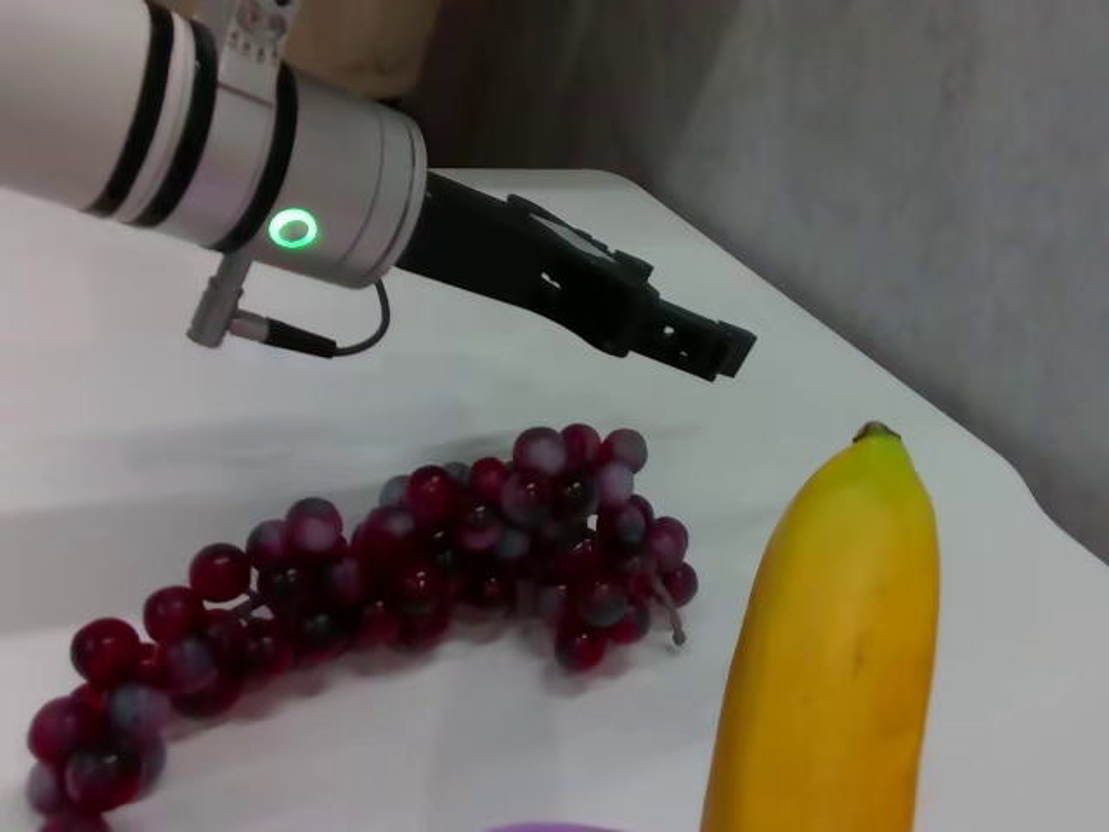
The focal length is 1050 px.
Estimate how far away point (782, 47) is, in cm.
72.2
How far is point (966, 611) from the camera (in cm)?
48.4
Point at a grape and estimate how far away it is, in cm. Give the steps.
Pixel: (220, 567)
Edge pixels: (220, 545), (220, 602)
Size in the image = 602 − 545 = 57 px
Real size ≈ 1.8 cm
Distance from the camera = focal length × real size ÷ size in the image = 1050 × 1.8 ÷ 57 = 33.2 cm
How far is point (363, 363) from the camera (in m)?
0.53
